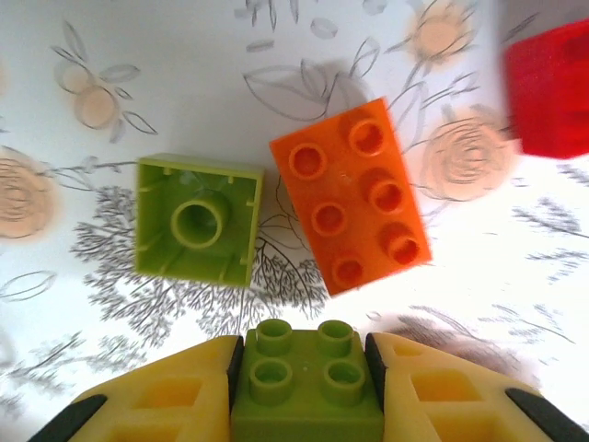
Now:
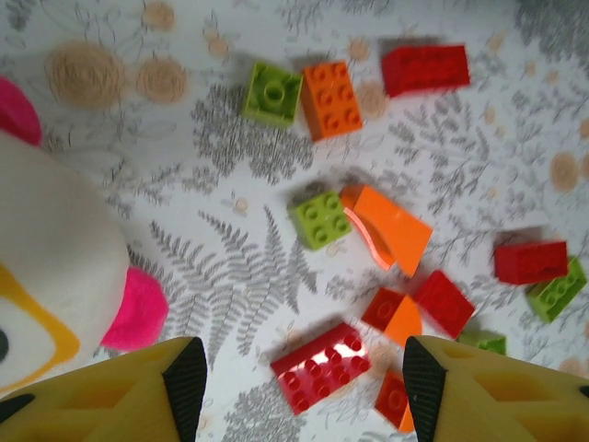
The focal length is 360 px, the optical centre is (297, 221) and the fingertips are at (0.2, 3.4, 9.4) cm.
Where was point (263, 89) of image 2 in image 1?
[170, 220]
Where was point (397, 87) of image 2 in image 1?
[542, 125]
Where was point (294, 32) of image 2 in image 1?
[264, 26]
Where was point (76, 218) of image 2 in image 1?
out of view
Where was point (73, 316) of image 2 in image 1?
out of view
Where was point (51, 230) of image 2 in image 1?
out of view
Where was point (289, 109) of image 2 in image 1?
[237, 252]
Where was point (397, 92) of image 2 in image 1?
[541, 142]
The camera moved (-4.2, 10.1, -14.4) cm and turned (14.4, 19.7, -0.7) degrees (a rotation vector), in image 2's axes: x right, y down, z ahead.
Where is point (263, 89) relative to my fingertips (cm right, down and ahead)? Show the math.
In image 1: (170, 220)
Lens distortion: small
With the camera's turn undone = (170, 220) rotated by (-14.4, -19.7, 0.7) degrees = (-5, 321)
Disparity in x = -5 - 263 = -268 px
Pixels from centre = -5 - 297 = -302 px
Depth = (focal length * move right - pixels from centre * move ahead) / disparity = (360 * (-4.2) - (-302) * (-14.4)) / (-268) = (-1512 - 4348.8) / (-268) = -5860.8 / (-268) = 21.9 cm
Right of the camera = (x - centre x) * depth / focal length = (263 - 297) * 21.9 / 360 = -2.1 cm
Down from the camera = (y - centre y) * depth / focal length = (89 - 221) * 21.9 / 360 = -8.0 cm
Offset = (right, down, depth) - fingertips = (-2.1, -8.0, 21.9) - (0.2, 3.4, 9.4) = (-2.3, -11.4, 12.5) cm
Between the fingers? no
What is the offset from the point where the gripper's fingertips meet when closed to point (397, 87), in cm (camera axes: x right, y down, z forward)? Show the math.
In image 1: (542, 125)
Lens distortion: small
With the camera's turn undone = (542, 125) rotated by (-14.4, -19.7, 0.7) degrees = (386, 227)
Disparity in y = 227 - 87 = 140 px
Pixels from centre = 227 - 221 = 6 px
Depth = (focal length * move down - pixels from centre * move ahead) / disparity = (360 * 10.1 - 6 * (-14.4)) / 140 = (3636 - (-86.4)) / 140 = 3722.4 / 140 = 26.6 cm
Right of the camera = (x - centre x) * depth / focal length = (397 - 297) * 26.6 / 360 = 7.4 cm
Down from the camera = (y - centre y) * depth / focal length = (87 - 221) * 26.6 / 360 = -9.9 cm
Offset = (right, down, depth) - fingertips = (7.4, -9.9, 26.6) - (0.2, 3.4, 9.4) = (7.2, -13.3, 17.2) cm
Between the fingers? no
